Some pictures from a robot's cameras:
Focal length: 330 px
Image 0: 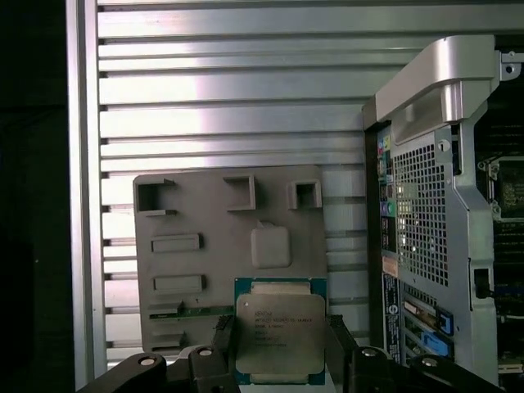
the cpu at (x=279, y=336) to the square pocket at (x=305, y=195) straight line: 22.7 centimetres
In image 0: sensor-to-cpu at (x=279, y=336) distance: 15.3 centimetres
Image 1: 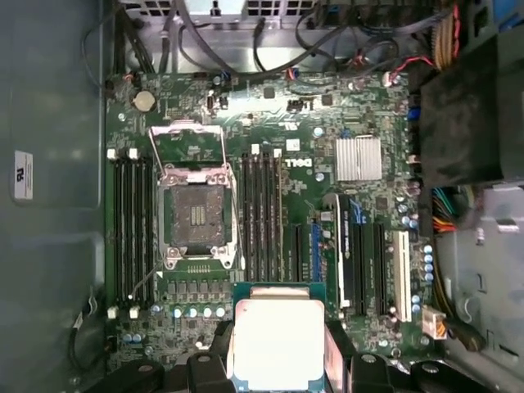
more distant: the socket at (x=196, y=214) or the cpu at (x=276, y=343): the socket
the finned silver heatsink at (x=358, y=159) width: 4.5 centimetres
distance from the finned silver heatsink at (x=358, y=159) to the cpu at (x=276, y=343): 21.5 centimetres
